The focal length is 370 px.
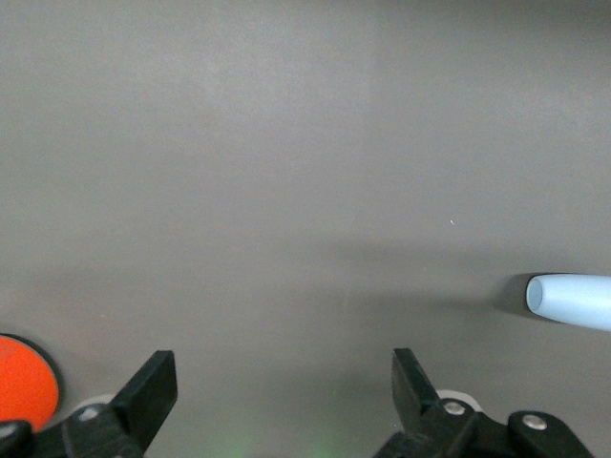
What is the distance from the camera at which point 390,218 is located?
528mm

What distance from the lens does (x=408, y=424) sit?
0.430 feet

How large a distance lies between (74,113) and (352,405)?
1.978 feet

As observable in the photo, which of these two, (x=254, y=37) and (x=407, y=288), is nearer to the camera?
(x=254, y=37)

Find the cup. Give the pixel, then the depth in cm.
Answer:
[573, 299], 48.5 cm

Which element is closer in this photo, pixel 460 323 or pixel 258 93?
pixel 258 93

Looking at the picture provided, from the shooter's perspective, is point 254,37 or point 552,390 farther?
point 552,390

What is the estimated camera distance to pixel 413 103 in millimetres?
492

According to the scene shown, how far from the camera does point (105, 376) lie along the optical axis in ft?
1.974

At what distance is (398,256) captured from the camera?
0.540 meters

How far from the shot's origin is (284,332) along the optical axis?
1.880 feet

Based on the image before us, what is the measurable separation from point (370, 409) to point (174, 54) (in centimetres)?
60.4

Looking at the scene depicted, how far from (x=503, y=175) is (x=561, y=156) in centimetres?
8.1

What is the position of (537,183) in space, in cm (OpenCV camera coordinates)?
(32.1, -6.9, 51.3)

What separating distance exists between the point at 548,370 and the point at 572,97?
0.408 metres

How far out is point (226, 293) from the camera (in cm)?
56.1

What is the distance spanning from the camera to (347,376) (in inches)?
23.10

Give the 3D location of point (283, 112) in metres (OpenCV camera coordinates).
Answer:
(-0.034, -0.163, 0.499)
